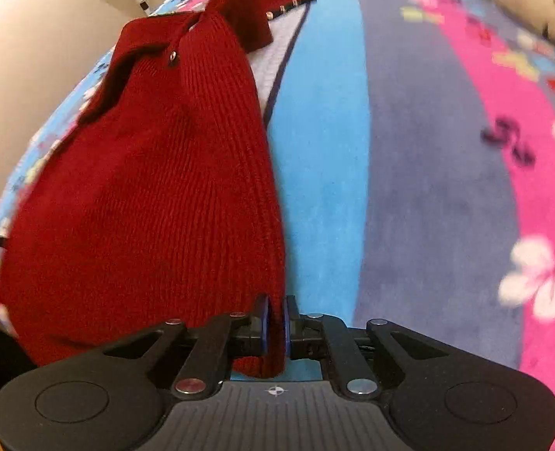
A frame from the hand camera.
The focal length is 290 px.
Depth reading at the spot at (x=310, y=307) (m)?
0.195 m.
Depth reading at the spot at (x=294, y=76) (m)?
0.326 m.
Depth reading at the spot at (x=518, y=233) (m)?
0.166 m.
